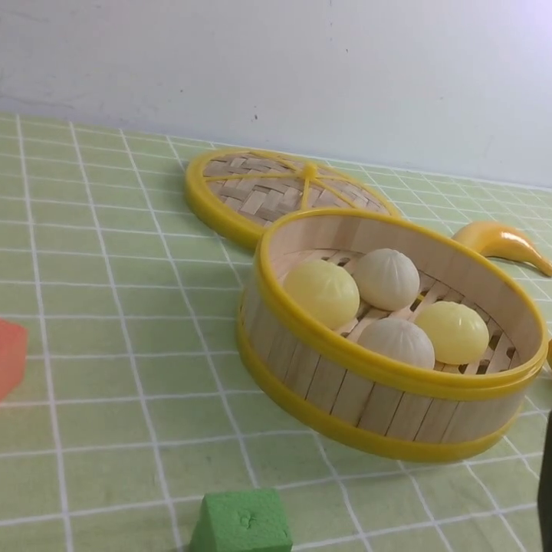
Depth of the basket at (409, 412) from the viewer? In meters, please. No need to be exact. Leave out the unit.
0.42
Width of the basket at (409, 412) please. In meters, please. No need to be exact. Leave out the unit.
0.19
